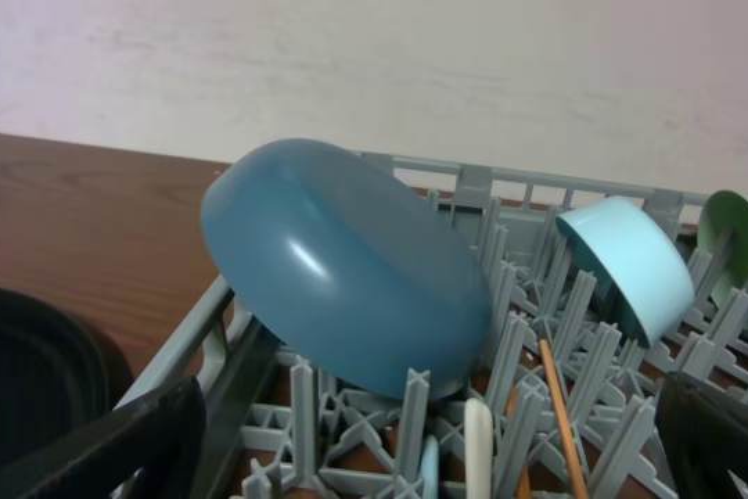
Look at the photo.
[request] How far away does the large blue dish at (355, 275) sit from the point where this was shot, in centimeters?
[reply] 21.1 cm
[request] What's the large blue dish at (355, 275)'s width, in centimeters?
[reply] 17.3 cm
